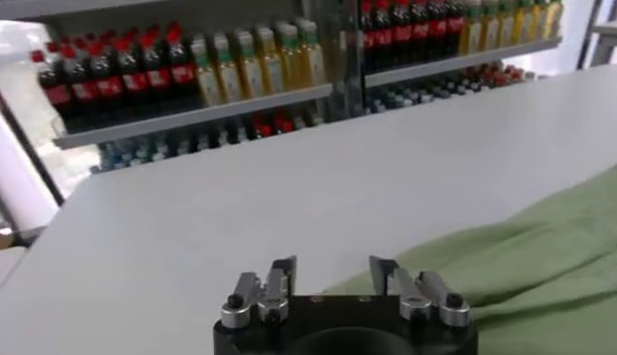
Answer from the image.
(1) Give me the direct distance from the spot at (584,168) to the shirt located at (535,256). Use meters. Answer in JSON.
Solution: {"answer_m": 0.214}
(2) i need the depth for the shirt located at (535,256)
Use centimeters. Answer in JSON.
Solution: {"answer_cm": 31.4}
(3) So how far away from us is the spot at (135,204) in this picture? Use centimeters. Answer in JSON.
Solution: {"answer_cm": 49.0}
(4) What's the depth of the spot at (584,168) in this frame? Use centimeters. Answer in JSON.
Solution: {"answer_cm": 43.6}
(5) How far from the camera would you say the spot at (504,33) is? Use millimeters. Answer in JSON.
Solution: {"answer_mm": 1254}
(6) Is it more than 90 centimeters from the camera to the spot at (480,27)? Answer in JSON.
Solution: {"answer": true}
